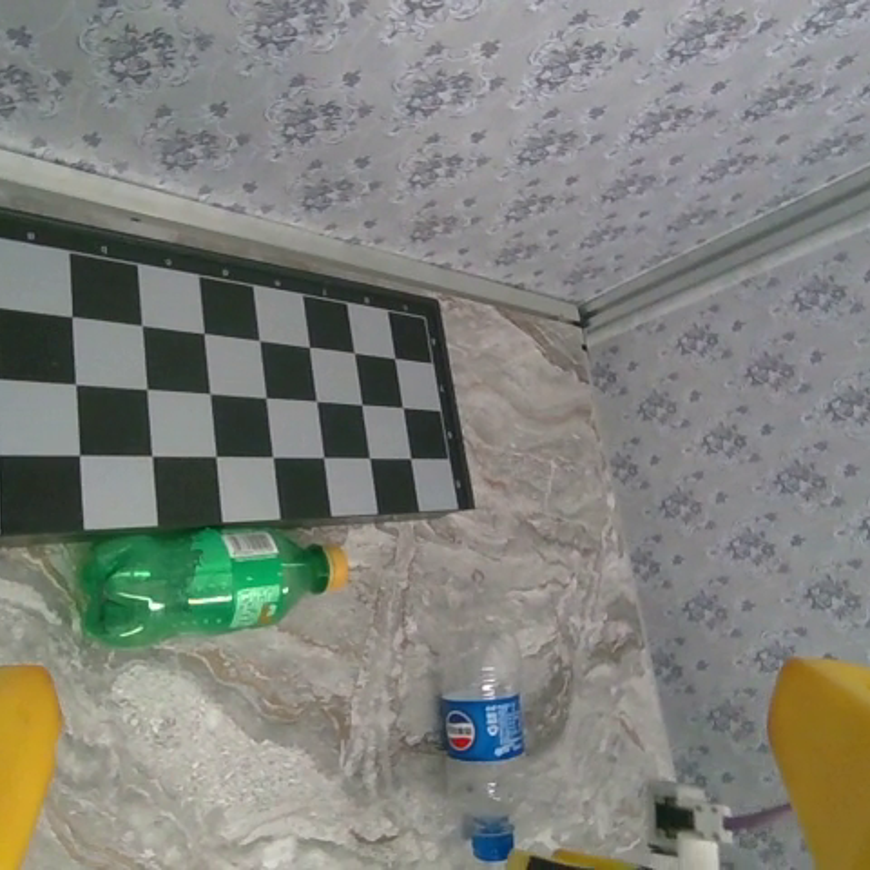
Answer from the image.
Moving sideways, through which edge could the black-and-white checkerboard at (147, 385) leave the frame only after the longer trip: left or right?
right
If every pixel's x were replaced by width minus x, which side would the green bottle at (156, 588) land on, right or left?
right
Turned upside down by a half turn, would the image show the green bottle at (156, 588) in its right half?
yes
